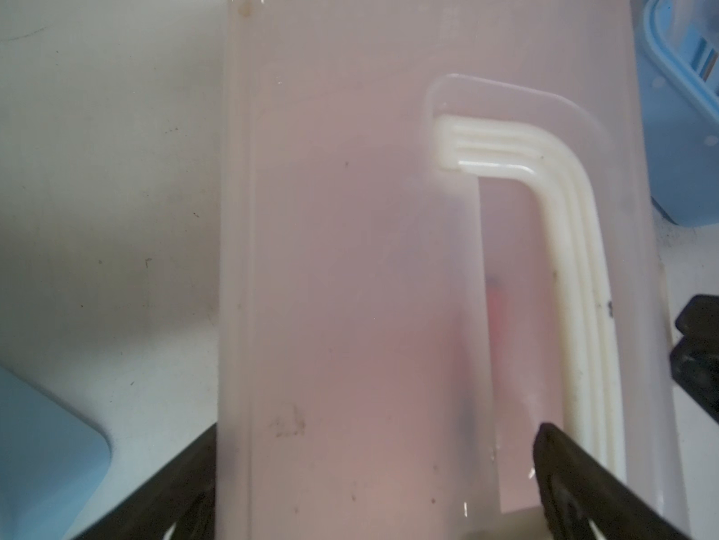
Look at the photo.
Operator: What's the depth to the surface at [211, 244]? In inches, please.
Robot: 8.5 inches
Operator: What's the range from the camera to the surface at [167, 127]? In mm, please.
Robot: 224 millimetres
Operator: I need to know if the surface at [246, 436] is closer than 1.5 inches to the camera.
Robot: No
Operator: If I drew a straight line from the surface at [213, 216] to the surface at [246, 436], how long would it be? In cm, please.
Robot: 17.2 centimetres
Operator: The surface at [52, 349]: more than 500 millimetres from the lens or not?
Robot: No
